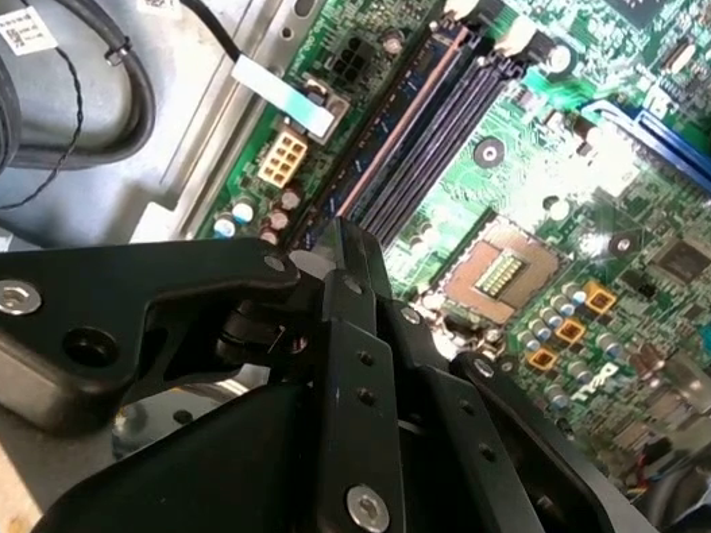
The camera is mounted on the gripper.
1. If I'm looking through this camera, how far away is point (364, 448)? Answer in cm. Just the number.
7.1
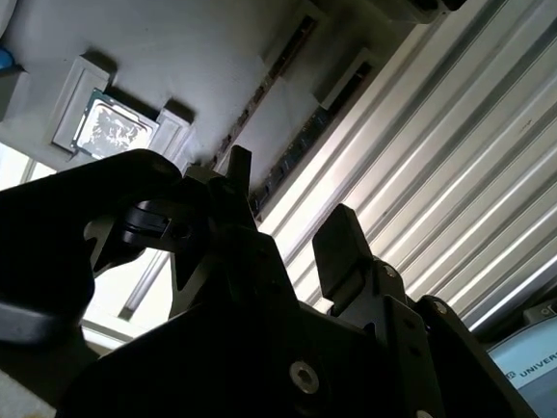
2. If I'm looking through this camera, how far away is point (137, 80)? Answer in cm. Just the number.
20.3
